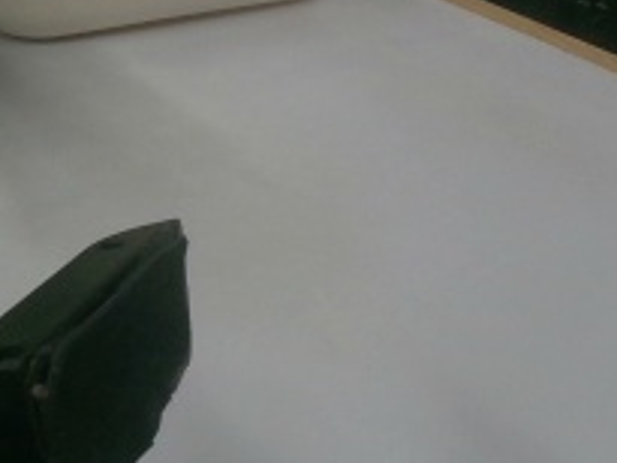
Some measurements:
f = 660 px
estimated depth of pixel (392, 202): 11.6 in
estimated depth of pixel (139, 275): 3.3 in
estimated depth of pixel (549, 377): 8.6 in
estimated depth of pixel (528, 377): 8.6 in
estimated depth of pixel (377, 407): 8.1 in
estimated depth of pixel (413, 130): 13.9 in
